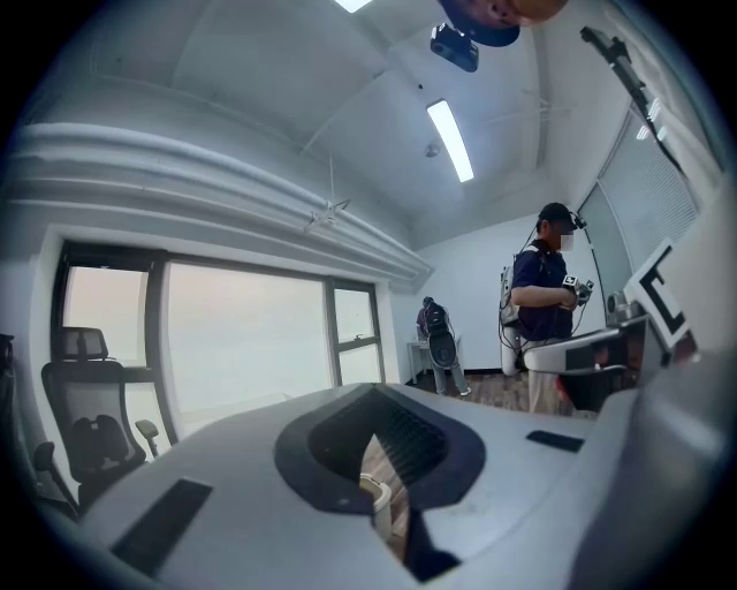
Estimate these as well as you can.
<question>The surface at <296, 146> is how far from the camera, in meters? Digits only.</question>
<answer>1.543</answer>
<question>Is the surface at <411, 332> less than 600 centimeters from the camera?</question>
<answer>Yes.</answer>
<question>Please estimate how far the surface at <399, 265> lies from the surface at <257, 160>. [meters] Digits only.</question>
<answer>2.316</answer>
